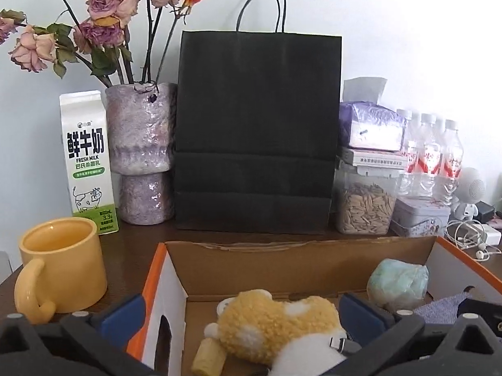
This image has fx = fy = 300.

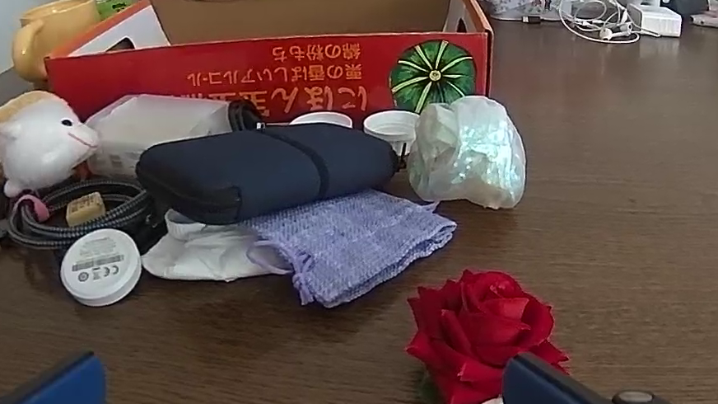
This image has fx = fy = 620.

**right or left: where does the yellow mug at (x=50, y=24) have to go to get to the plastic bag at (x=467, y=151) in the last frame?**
Right

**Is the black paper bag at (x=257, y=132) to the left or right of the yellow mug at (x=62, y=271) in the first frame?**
Right

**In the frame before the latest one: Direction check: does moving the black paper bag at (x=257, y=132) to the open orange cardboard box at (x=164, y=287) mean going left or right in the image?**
Left

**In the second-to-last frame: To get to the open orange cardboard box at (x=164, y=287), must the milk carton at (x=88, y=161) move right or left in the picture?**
Right

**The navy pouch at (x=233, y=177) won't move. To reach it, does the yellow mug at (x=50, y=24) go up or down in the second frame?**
Down

